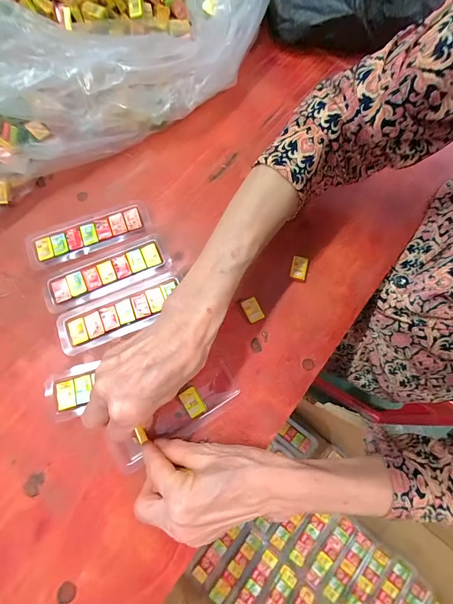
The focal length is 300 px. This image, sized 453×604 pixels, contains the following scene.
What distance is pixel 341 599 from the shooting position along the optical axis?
1.716 feet

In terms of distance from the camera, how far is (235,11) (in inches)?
14.49

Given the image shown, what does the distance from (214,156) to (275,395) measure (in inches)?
11.77

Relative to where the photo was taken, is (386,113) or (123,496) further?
(123,496)

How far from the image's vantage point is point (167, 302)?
24.1 cm

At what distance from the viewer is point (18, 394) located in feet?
0.98

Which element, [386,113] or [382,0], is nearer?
[386,113]

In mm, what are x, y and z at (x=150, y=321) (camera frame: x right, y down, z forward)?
(-79, 20, 309)

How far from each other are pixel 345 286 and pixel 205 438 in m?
0.22

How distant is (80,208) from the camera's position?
0.35 m

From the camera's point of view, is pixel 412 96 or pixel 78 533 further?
pixel 78 533

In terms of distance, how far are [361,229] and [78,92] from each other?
34.5cm

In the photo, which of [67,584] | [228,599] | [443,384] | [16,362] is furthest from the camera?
[228,599]

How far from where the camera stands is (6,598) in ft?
0.84

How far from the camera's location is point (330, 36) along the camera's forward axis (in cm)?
39.8

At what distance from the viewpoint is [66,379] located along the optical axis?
0.967 feet

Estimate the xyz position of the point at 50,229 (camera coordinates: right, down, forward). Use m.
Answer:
(-0.203, -0.084, 0.342)

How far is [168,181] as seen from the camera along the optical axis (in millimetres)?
367

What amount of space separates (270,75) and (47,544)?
1.981ft

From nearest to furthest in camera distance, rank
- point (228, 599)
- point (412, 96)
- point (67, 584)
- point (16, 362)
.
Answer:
1. point (412, 96)
2. point (67, 584)
3. point (16, 362)
4. point (228, 599)

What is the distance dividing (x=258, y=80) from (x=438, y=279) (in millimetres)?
355

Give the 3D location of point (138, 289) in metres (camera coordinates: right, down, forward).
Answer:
(-0.094, -0.013, 0.320)

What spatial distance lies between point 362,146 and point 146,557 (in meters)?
0.41
